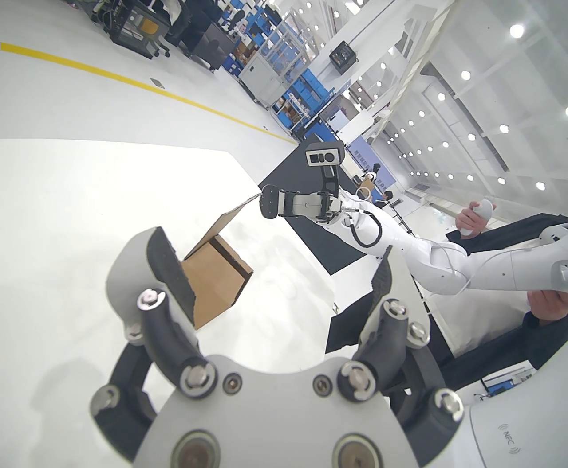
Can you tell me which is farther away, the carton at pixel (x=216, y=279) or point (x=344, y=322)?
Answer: point (x=344, y=322)
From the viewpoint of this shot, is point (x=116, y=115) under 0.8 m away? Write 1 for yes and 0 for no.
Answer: 0
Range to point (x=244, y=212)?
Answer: I'd estimate 0.57 m.
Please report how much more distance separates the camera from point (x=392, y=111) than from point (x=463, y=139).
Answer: Close to 0.86 m.
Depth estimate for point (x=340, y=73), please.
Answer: Roughly 5.87 m.
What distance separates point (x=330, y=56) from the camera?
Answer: Looks like 5.76 m.
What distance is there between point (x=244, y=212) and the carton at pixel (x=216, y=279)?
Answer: roughly 0.33 m
